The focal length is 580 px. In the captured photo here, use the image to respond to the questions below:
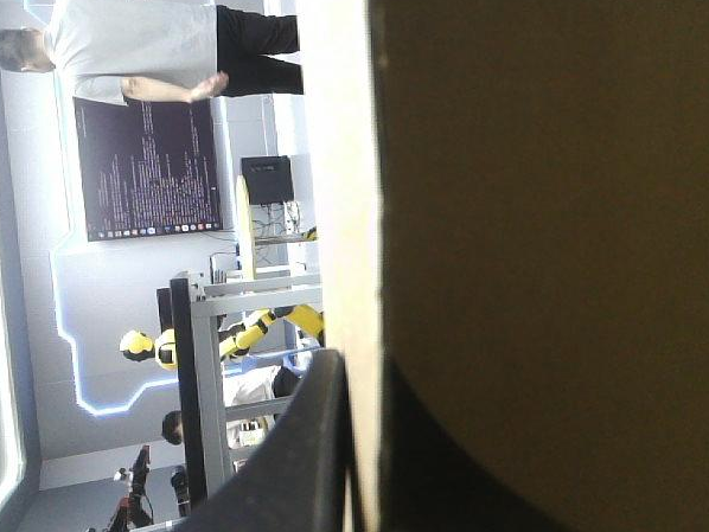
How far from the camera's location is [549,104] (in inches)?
3.28

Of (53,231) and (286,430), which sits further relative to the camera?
(53,231)

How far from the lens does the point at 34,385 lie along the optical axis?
3.14 m

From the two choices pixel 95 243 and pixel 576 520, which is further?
pixel 95 243

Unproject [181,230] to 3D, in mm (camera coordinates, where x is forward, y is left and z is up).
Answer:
(3319, 979, 203)

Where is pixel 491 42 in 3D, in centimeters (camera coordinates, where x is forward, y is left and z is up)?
(8.1, -1.9, 3.1)

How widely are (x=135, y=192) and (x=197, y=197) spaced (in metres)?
0.33

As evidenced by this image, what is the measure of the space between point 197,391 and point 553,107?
4.110 ft

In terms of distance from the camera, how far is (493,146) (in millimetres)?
84

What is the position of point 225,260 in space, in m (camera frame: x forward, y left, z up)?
(3.275, 0.719, 0.034)

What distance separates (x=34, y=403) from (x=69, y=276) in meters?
0.69

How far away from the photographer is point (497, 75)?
0.08m

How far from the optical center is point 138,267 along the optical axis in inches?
128.44

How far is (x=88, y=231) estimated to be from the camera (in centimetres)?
319.4

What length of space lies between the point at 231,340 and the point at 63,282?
147.5cm

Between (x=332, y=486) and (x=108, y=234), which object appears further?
(x=108, y=234)

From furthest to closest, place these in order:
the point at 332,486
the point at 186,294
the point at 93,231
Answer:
the point at 93,231 → the point at 186,294 → the point at 332,486

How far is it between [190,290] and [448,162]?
4.221 ft

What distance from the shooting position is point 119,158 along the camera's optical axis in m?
3.27

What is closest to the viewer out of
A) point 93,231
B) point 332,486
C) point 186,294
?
point 332,486

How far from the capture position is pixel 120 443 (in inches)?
126.70

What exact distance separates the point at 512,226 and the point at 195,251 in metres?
3.38

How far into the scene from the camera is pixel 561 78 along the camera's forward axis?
83 mm
